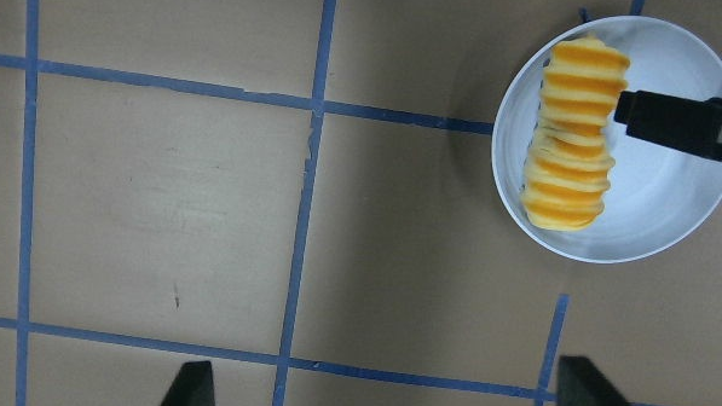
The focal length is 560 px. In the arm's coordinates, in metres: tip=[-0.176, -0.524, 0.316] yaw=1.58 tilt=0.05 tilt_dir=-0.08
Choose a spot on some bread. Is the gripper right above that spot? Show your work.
Bread: pixel (570, 137)
Going straight down, the gripper lands at: (357, 174)
Gap right in the image ≈ 0.159 m
Gap up in the image ≈ 0.034 m
Image right, in the arm's axes = (cos(yaw), sin(yaw)) = (cos(1.58), sin(1.58)) = (-0.009, 1.000)
Image up, in the arm's axes = (-sin(yaw), cos(yaw)) = (-1.000, -0.009)
Move = gap right × image right + gap up × image up = 0.159 × (-0.009, 1.000) + 0.034 × (-1.000, -0.009) = (-0.035, 0.159) m
Target = tip + move = (-0.176, -0.524) + (-0.035, 0.159) = (-0.211, -0.365) m
Distance to move = √((-0.035)² + 0.159²) = 0.163 m
Lined up (within 0.02 m)? 0.163 ≥ 0.02, so no
